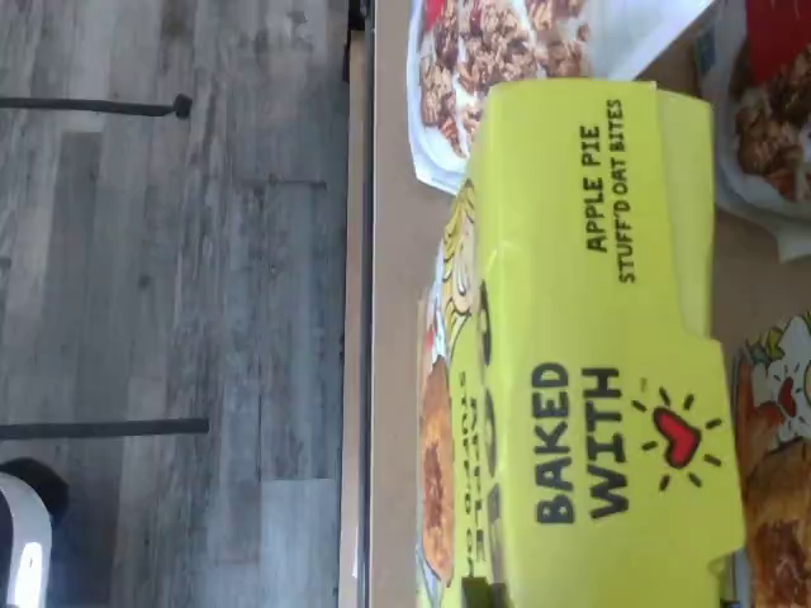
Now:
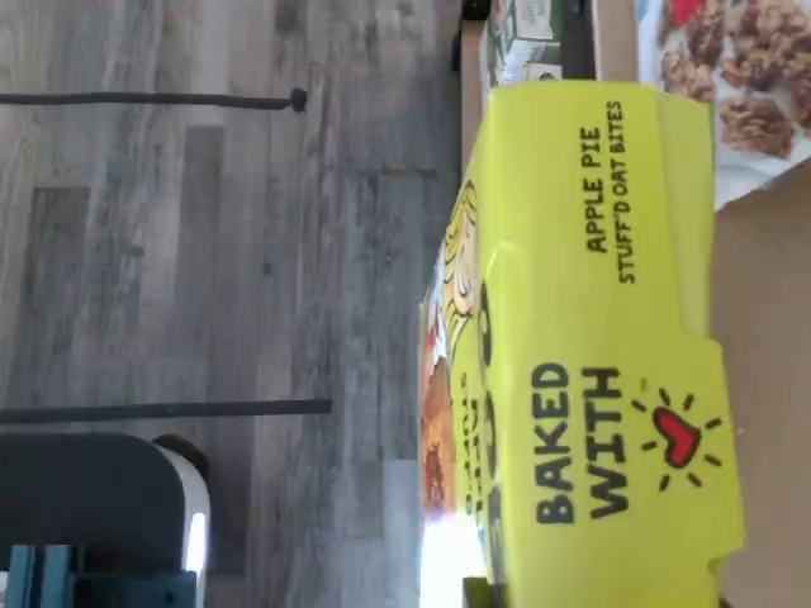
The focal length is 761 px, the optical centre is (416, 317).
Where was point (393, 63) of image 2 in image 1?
[283, 73]
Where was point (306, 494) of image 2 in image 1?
[178, 518]
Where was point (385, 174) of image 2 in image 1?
[272, 184]
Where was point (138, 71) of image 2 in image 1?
[14, 75]
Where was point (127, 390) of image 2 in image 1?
out of view
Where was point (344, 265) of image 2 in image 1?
[226, 278]
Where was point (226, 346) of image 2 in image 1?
[96, 362]
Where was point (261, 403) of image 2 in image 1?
[133, 423]
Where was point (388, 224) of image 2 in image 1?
[274, 236]
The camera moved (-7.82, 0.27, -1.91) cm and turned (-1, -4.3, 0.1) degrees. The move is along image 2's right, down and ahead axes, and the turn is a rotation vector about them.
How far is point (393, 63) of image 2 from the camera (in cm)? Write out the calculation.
Same point in image 1: (283, 73)
Lens distortion: small
Corrected for the turn = (283, 73) rotated by (1, 4.3, -0.1) degrees = (340, 61)
Shift in x = 340 - 393 = -53 px
Pixels from centre = 340 - 416 = -76 px
Depth = (focal length * move right - pixels from centre * move ahead) / shift = (761 * (-7.82) - (-76) * (-1.91)) / (-53) = (-5951.02 - 145.16) / (-53) = -6096.18 / (-53) = 115.0 cm
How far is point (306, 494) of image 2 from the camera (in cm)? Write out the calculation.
Same point in image 1: (178, 518)
Lens distortion: small
Corrected for the turn = (178, 518) rotated by (1, 4.3, -0.1) degrees = (241, 500)
Shift in x = 241 - 306 = -65 px
Pixels from centre = 241 - 416 = -175 px
Depth = (focal length * move right - pixels from centre * move ahead) / shift = (761 * (-7.82) - (-175) * (-1.91)) / (-65) = (-5951.02 - 334.25) / (-65) = -6285.27 / (-65) = 96.7 cm
